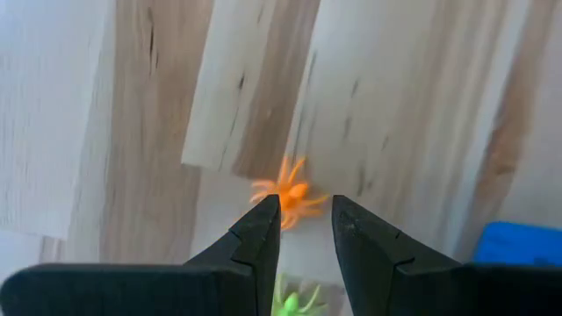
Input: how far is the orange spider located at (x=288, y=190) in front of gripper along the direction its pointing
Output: 1.8 centimetres
